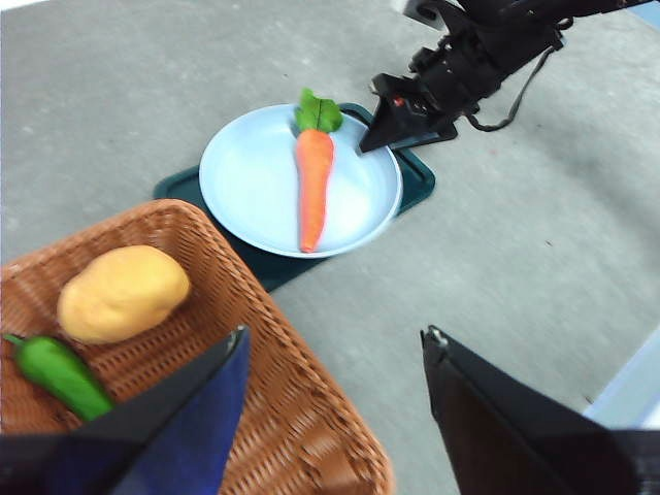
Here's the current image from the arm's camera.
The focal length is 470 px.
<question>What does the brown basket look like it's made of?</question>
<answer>It seems to be made of a woven material, like wicker or a plastic imitation of it.</answer>
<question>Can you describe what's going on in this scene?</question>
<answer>A robot's wrist camera looks down on a grey surface, with its own dark gripper fingers at the bottom edge. A brown basket holding a yellow potato-like item and a green pepper sits at the left, and an orange carrot lies on a pale blue plate over a dark green tray-like item. Another black robotic gripper reaches in from the top right, close to the plate.</answer>
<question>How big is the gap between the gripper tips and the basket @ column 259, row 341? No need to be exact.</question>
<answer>251 mm</answer>
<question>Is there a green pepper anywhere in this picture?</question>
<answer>Yes, a green pepper is lying at the left side of the view.</answer>
